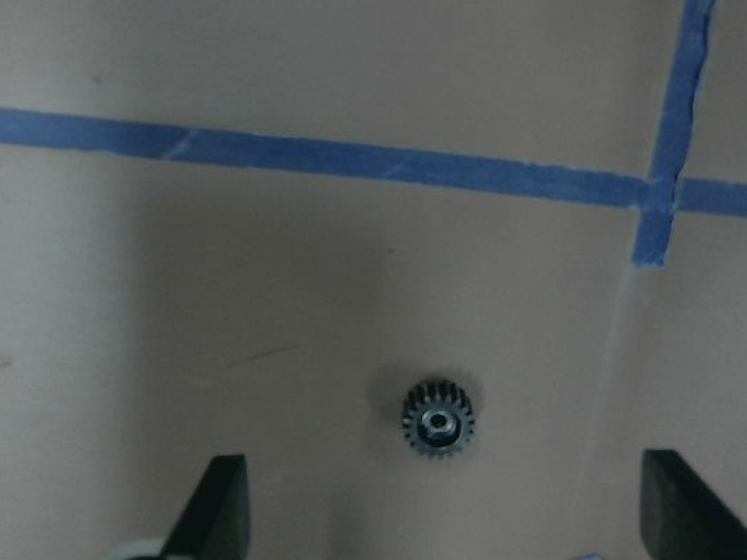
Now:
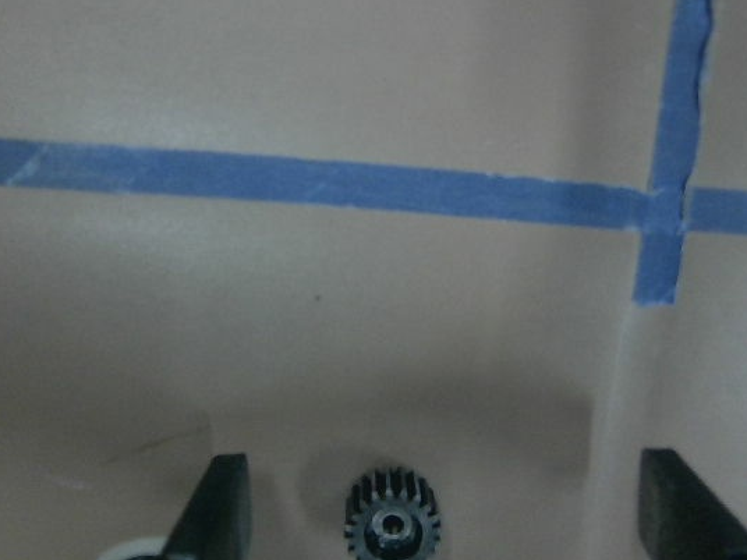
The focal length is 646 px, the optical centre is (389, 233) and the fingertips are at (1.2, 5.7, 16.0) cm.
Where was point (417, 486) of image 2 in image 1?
[458, 394]
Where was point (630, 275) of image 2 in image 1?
[630, 243]
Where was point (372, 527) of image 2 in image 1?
[423, 422]
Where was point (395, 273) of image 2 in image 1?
[449, 235]
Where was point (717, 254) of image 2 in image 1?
[699, 229]
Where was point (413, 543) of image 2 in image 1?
[453, 435]
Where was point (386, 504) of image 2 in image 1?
[434, 406]
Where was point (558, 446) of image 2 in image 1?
[566, 369]
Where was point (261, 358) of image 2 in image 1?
[345, 295]
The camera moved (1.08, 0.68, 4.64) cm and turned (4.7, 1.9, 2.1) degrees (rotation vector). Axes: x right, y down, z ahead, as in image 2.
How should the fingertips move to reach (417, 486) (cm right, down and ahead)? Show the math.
In image 1: (458, 394)
Lens distortion: small
Without the rotation = (458, 394) rotated by (-4.7, -1.9, -2.1) degrees = (445, 449)
Disparity in y = 449 - 486 = -37 px
Pixels from centre = 449 - 233 = 216 px
Depth = (focal length · move down - pixels from centre · move ahead) / disparity = (646 · 0.68 - 216 · 4.64) / (-37) = (439.28 - 1002.24) / (-37) = -562.96 / (-37) = 15.2 cm
Right of the camera = (x - centre x) · depth / focal length = (417 - 389) · 15.2 / 646 = 0.7 cm
Down from the camera = (y - centre y) · depth / focal length = (486 - 233) · 15.2 / 646 = 6.0 cm
Offset = (right, down, depth) - fingertips = (0.7, 6.0, 15.2) - (1.2, 5.7, 16.0) = (-0.5, 0.3, -0.8) cm
Would closing now pinch that exact spot? yes
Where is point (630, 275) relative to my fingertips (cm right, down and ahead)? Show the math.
In image 1: (630, 243)
Lens distortion: small
Without the rotation = (630, 243) rotated by (-4.7, -1.9, -2.1) degrees = (608, 287)
Disparity in x = 608 - 630 = -22 px
Pixels from centre = 608 - 389 = 219 px
Depth = (focal length · move right - pixels from centre · move ahead) / disparity = (646 · 1.08 - 219 · 4.64) / (-22) = (697.68 - 1016.16) / (-22) = -318.48 / (-22) = 14.5 cm
Right of the camera = (x - centre x) · depth / focal length = (630 - 389) · 14.5 / 646 = 5.4 cm
Down from the camera = (y - centre y) · depth / focal length = (275 - 233) · 14.5 / 646 = 0.9 cm
Offset = (right, down, depth) - fingertips = (5.4, 0.9, 14.5) - (1.2, 5.7, 16.0) = (4.2, -4.8, -1.5) cm
Would closing now pinch that exact spot? no
